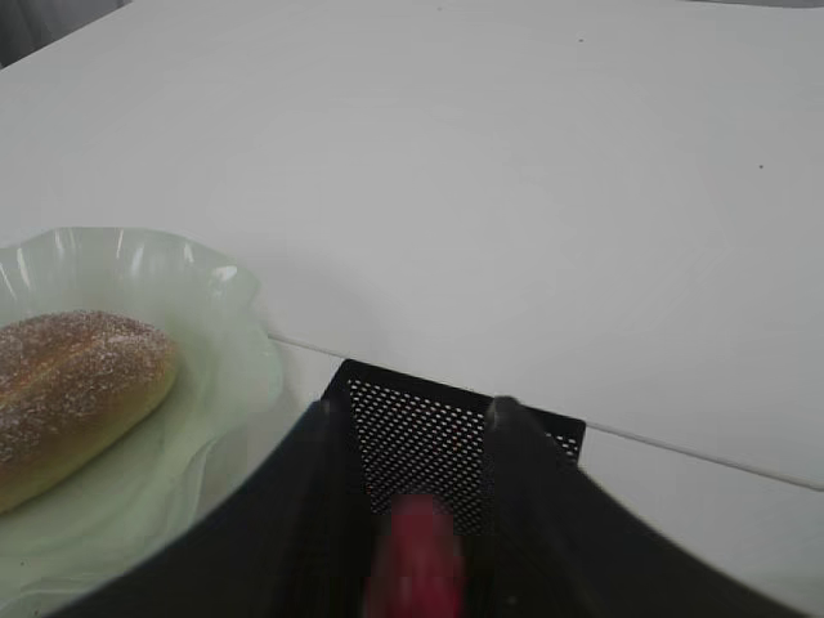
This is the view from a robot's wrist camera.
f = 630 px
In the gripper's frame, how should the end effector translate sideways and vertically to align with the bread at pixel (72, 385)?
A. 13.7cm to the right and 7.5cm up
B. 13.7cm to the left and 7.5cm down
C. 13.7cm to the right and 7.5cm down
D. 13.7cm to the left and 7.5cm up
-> B
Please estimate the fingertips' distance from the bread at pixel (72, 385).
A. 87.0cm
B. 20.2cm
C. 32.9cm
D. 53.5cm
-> B
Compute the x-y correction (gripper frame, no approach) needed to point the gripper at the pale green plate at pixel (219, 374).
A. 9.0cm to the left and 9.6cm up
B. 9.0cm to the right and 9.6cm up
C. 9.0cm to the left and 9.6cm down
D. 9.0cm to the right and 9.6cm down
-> C
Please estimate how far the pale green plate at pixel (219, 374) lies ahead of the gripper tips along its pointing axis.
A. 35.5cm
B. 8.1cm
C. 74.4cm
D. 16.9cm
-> D
